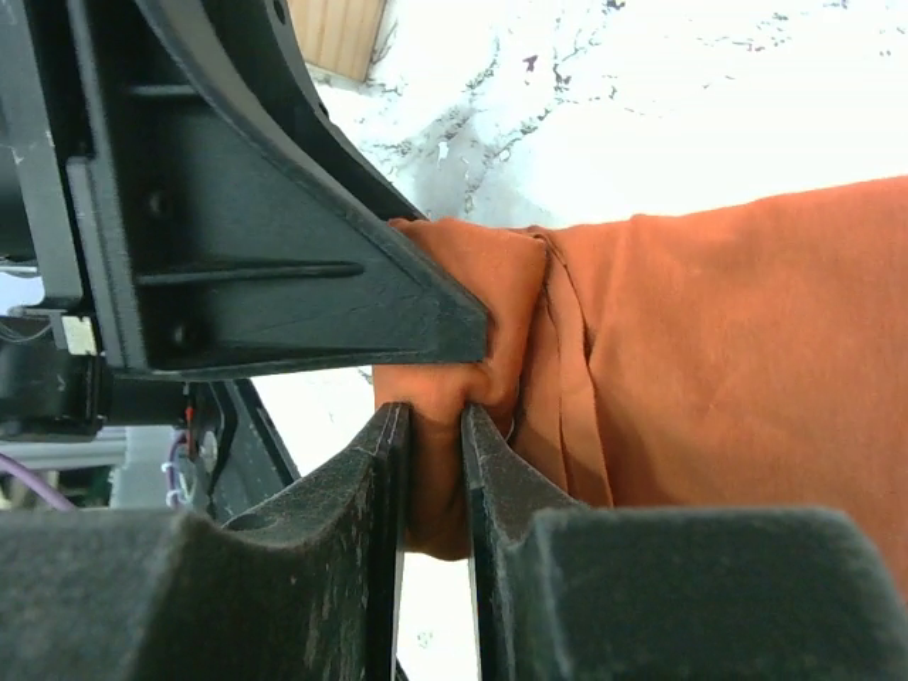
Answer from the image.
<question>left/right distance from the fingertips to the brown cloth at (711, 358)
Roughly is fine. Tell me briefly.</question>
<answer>Probably 6 cm to the right.</answer>
